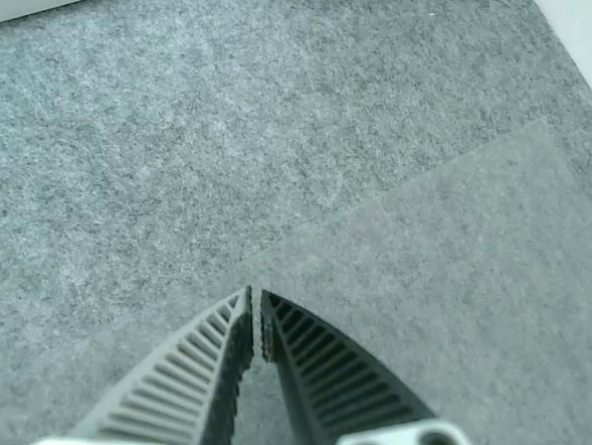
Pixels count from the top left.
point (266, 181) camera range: 0.236m
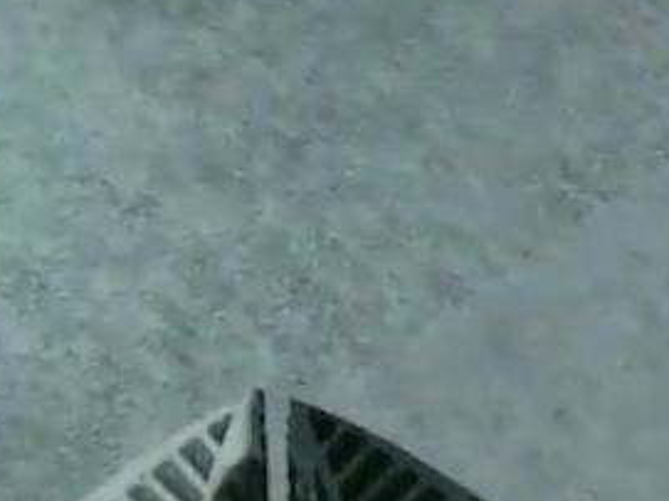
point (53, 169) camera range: 0.296m
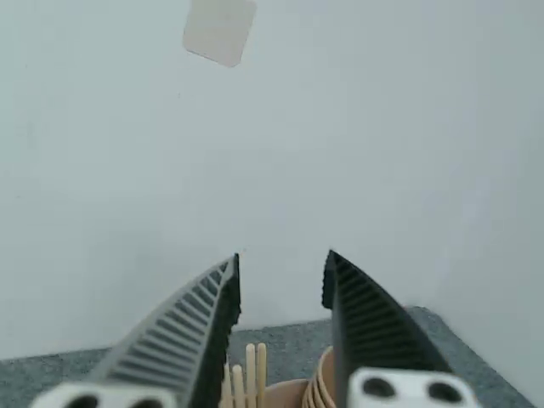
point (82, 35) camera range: 0.304m
